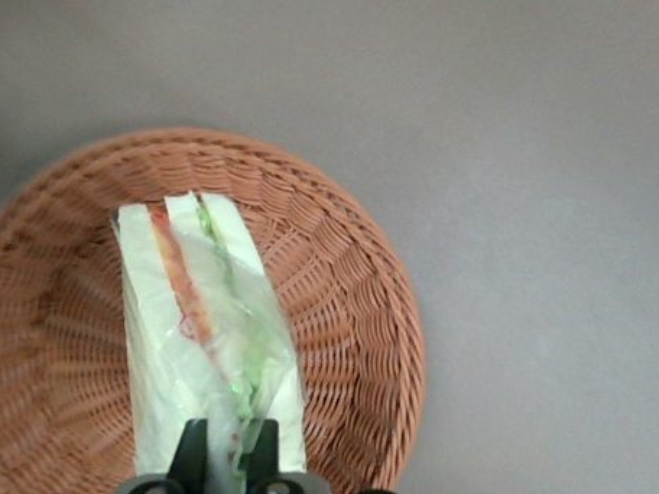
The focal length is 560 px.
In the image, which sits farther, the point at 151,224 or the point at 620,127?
the point at 620,127

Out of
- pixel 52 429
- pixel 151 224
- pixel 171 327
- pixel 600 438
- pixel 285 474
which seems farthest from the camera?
pixel 600 438

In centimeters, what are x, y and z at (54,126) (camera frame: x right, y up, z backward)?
(-18.8, 8.2, -37.4)

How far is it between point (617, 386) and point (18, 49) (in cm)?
47.5

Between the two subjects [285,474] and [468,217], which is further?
[468,217]

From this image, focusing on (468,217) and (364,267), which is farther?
(468,217)

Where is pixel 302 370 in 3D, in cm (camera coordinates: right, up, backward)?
(-1.8, -8.3, -37.4)

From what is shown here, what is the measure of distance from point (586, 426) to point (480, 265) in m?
0.139

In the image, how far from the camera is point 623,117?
0.389m

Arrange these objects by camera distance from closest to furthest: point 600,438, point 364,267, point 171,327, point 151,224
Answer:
point 171,327 → point 151,224 → point 364,267 → point 600,438

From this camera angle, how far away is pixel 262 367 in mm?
161

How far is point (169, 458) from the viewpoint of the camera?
0.514 feet

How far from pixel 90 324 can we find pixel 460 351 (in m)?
0.255

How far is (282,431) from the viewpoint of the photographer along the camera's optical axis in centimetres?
15.8

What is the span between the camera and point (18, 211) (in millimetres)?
321

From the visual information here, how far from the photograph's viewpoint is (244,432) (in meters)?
0.145

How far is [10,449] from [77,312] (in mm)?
95

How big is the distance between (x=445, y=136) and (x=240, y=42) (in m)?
0.152

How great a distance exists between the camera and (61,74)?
1.220 feet

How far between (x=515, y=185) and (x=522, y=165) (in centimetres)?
1.4

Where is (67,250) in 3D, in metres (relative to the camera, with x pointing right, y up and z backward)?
(-0.174, -0.002, -0.361)

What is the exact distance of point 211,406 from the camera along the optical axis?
0.151 meters

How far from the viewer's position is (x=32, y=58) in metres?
0.371
